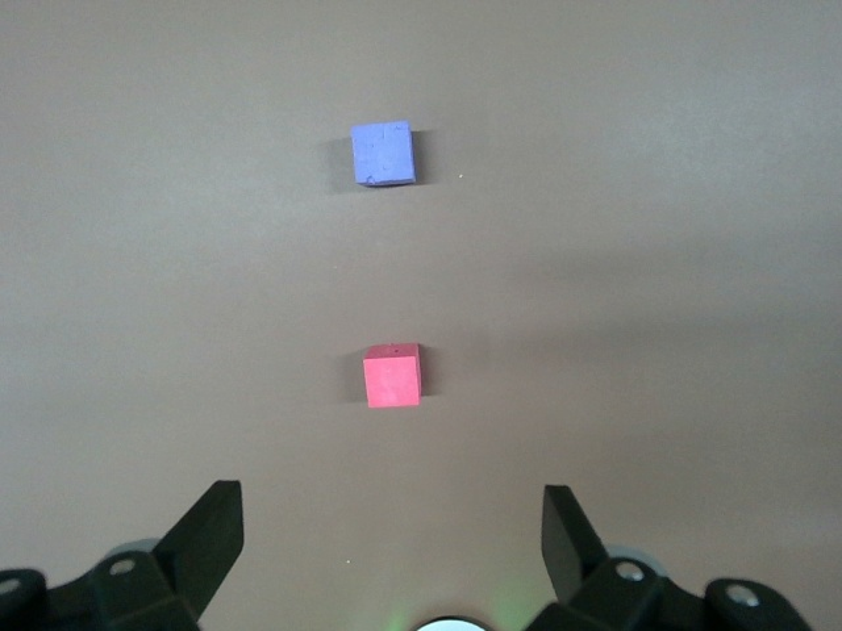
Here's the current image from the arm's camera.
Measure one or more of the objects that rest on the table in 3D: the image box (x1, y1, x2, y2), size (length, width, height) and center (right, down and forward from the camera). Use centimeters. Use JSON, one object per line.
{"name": "pink cube", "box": [363, 343, 421, 408], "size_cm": [6.5, 6.4, 6.0], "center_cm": [-3.2, 6.7, 61.1]}

